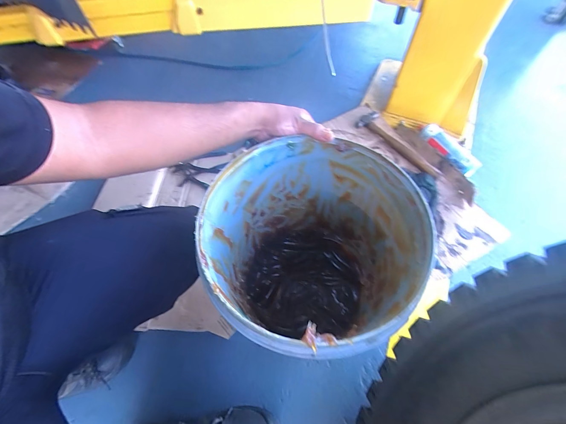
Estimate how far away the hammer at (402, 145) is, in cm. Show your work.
Opposite edges: (359, 117), (442, 175)
Real span across the view ≈ 34.4 cm
Span in the image = √((442 - 359)² + (175 - 117)²) = 101 px
Focal length ≈ 250 px
Depth = focal length × real span / span in the image = 250 × 34.4 / 101 = 85.1 cm
